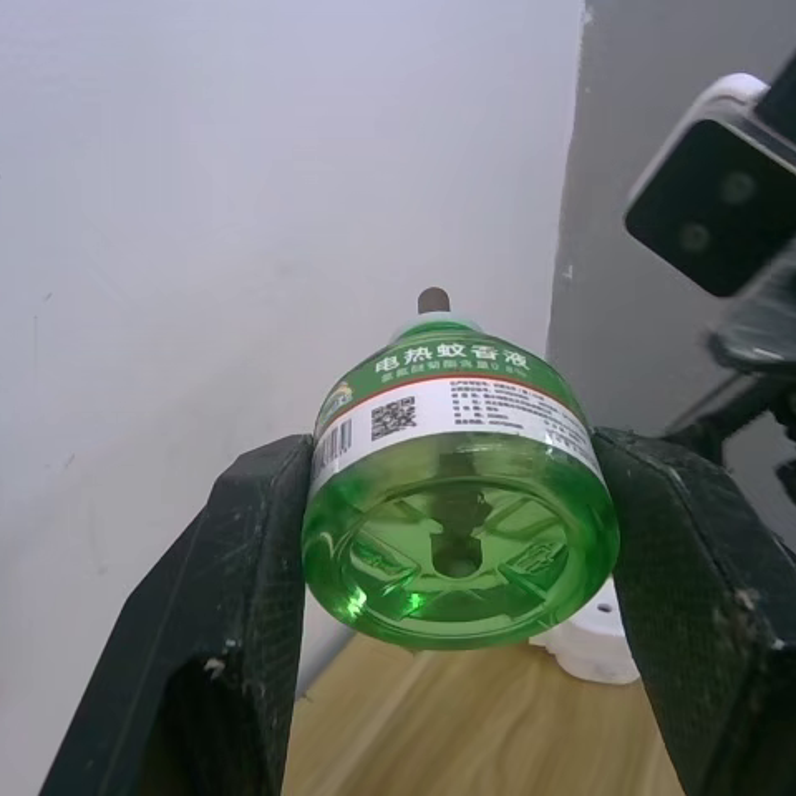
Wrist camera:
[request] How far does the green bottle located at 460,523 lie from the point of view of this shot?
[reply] 8 centimetres.
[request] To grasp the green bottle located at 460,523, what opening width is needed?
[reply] 5 centimetres.
